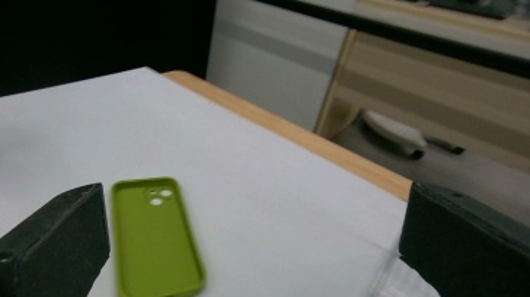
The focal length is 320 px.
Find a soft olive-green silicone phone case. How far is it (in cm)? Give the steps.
Position in the image: (159, 270)
Edges: (116, 245), (193, 238)
Size in the image = √((193 - 116)² + (245 - 238)²) = 77 px
True size ≈ 7.4 cm
Distance = focal length × true size / size in the image = 320 × 7.4 / 77 = 30.8 cm
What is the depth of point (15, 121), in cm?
44.4
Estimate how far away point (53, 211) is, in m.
0.074
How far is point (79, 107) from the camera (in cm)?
50.1
